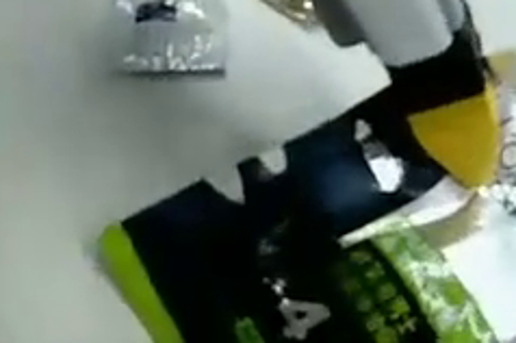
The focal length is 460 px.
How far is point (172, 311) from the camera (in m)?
0.134
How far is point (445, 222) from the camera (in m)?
0.145
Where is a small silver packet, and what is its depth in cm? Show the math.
Pixel: (165, 31)
Opposite edges: (114, 35), (227, 29)
Apparent size = √((227 - 114)² + (35 - 29)²) = 113 px
Actual size ≈ 5.7 cm
Distance from the camera = focal length · actual size / apparent size = 460 · 5.7 / 113 = 23.2 cm
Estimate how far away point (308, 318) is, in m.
0.133
